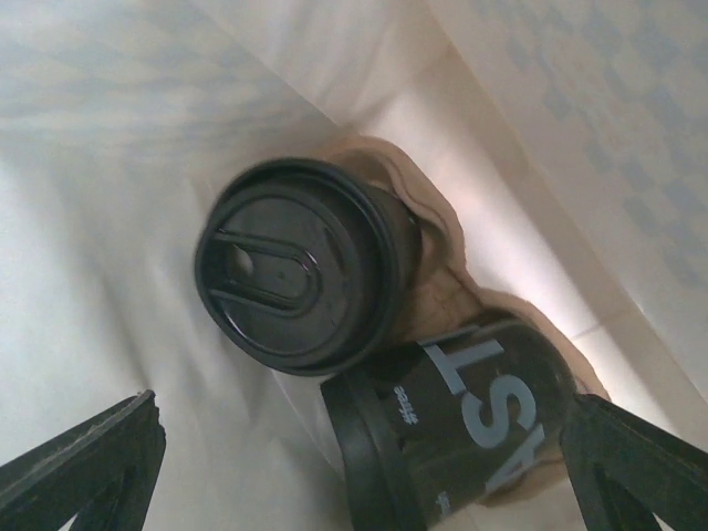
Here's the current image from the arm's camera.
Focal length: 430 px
Prompt: Tell me which of the spot at pixel (x=139, y=478) and the spot at pixel (x=63, y=499) sits nearer to the lens.
Response: spot at pixel (x=63, y=499)

Prompt: I need to know which of the spot at pixel (x=578, y=470) and the spot at pixel (x=59, y=499) is farther from the camera.
Response: spot at pixel (x=578, y=470)

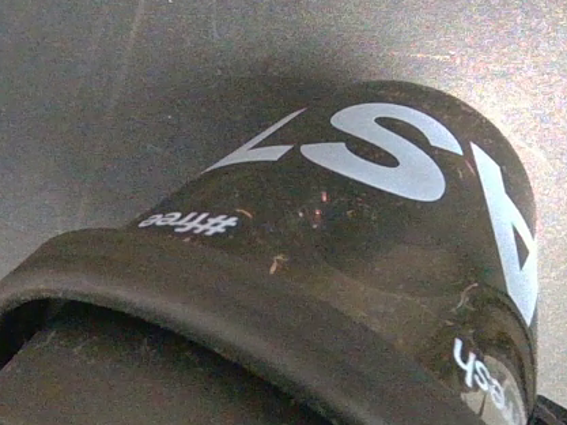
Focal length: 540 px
Prompt: Tell me which of the spot at pixel (x=551, y=290) and the spot at pixel (x=189, y=194) sits nearer to the lens.
Response: spot at pixel (x=189, y=194)

Prompt: I need to know which of the spot at pixel (x=94, y=42) and the spot at pixel (x=419, y=248) is farther from the camera.
Response: spot at pixel (x=94, y=42)

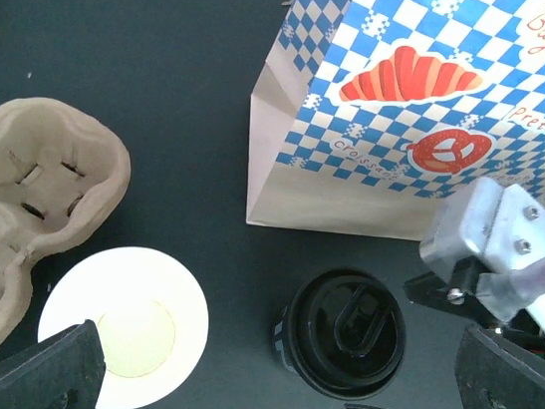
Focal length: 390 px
Prompt: Tell me which of the spot at pixel (x=157, y=195) and the spot at pixel (x=417, y=116) sits nearer to the lens.
Response: spot at pixel (x=417, y=116)

Prompt: I need to know which of the spot at pixel (x=408, y=57) and the spot at pixel (x=283, y=62) is farther from the camera.
Response: spot at pixel (x=283, y=62)

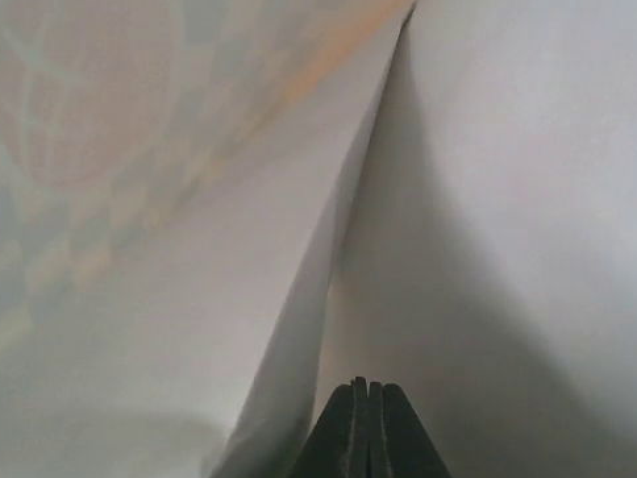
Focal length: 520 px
Prompt: Tell me which of the spot at pixel (x=421, y=407) and the spot at pixel (x=399, y=447) sits nearer to the lens.
Response: spot at pixel (x=399, y=447)

Prompt: I need to know which of the spot at pixel (x=434, y=404) and the spot at pixel (x=328, y=432) is farther from the camera.
Response: spot at pixel (x=434, y=404)

